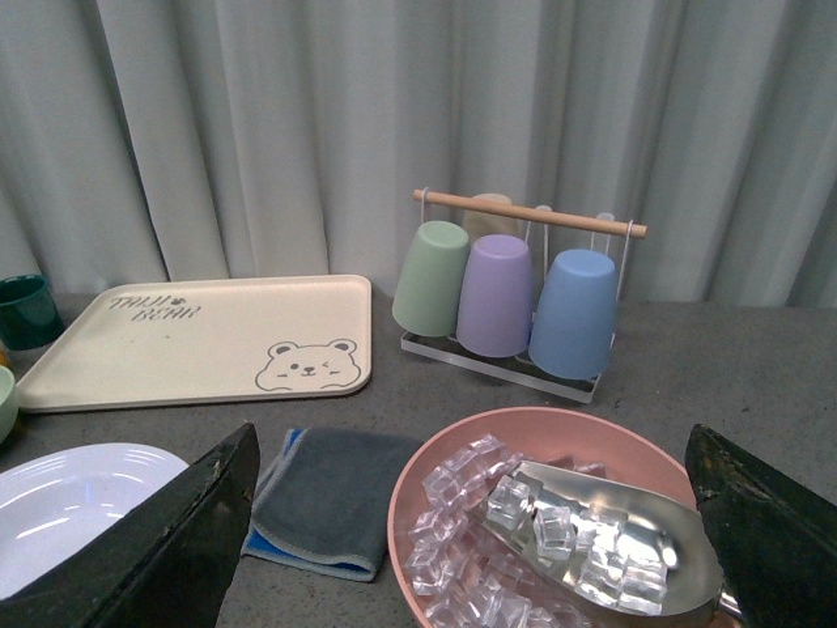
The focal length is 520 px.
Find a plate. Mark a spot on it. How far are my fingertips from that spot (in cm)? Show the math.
Where the fingertips would meet: pixel (460, 437), depth: about 10.0 cm
Plate: pixel (175, 343), depth: about 64.4 cm
Ahead = object depth - fingertip depth = 64.4 - 10.0 = 54.4 cm
Right of the fingertips: about -31.0 cm
Down from the fingertips: about 0.6 cm
Total distance = sqrt(ahead^2 + right^2 + down^2) = sqrt(54.4^2 + (-31.0)^2 + 0.6^2) = 62.6 cm
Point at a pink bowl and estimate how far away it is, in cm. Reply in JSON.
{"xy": [544, 435], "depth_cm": 39.1}
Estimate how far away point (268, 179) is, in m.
0.677
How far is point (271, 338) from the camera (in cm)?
65.4
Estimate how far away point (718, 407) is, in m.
0.542
